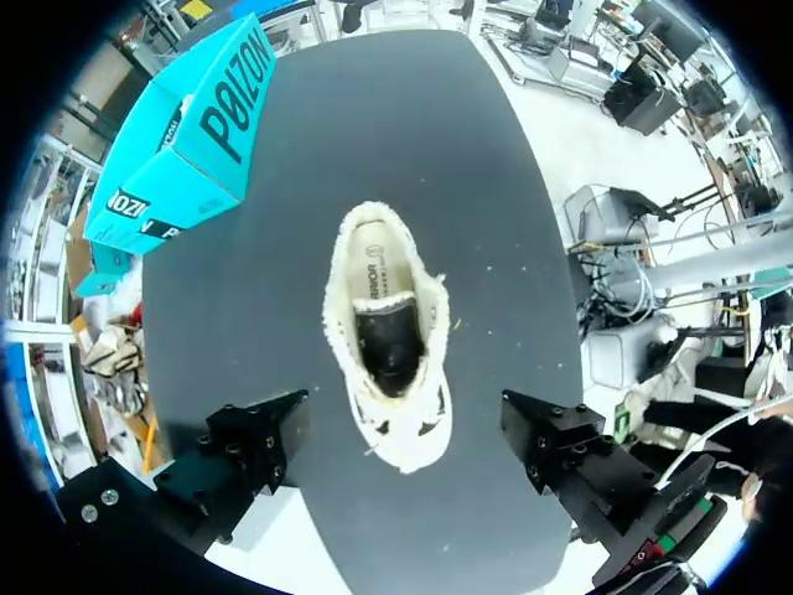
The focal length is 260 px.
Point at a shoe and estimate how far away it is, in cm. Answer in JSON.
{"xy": [384, 309], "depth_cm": 19.9}
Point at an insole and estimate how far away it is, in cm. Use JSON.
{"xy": [378, 269], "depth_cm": 25.3}
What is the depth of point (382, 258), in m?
0.25
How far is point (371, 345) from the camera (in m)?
0.21
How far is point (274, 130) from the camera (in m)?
0.30
